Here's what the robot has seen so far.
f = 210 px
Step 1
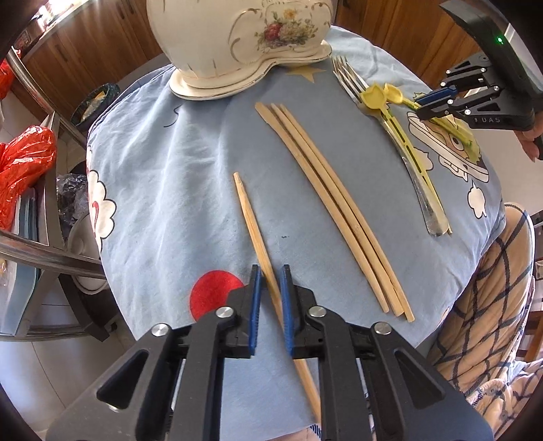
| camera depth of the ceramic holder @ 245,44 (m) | 0.11 |
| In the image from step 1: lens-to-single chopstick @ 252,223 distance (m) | 0.13 |
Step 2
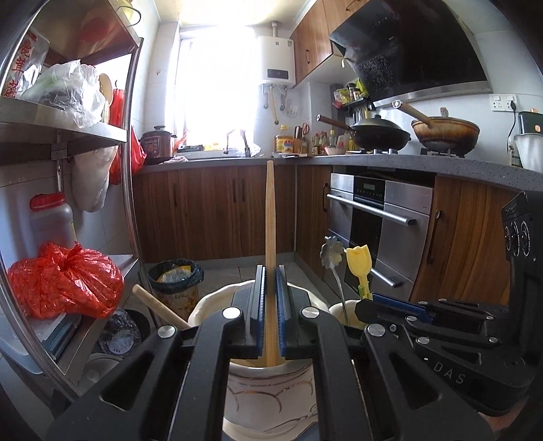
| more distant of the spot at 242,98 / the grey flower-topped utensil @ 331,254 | spot at 242,98 |
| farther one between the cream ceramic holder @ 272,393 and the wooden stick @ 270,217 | wooden stick |
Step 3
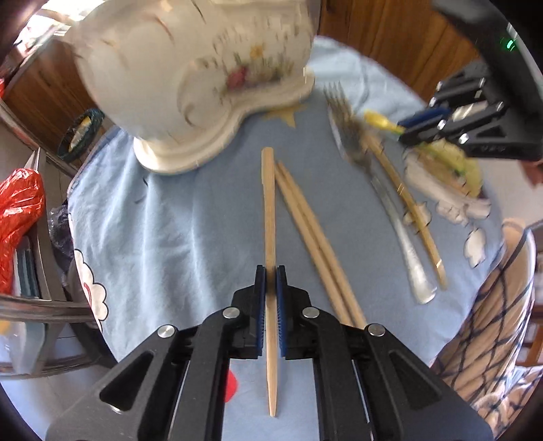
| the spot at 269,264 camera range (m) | 0.12 |
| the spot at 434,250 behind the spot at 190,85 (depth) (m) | 0.05 |
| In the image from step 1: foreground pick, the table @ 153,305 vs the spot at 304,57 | table @ 153,305 |
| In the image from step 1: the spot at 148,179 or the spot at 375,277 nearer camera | spot at 375,277 |
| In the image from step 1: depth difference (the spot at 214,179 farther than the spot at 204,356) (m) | 0.09 |
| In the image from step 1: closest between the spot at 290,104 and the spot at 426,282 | spot at 426,282 |
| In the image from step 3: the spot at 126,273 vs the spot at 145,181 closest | spot at 126,273 |
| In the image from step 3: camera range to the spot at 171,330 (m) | 0.07 |
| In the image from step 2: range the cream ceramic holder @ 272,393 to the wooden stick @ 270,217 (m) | 0.11 |
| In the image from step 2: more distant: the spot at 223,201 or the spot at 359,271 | spot at 223,201 |
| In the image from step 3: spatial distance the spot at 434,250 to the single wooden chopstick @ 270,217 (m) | 0.14 |
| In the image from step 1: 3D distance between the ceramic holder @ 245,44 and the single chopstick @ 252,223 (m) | 0.14 |
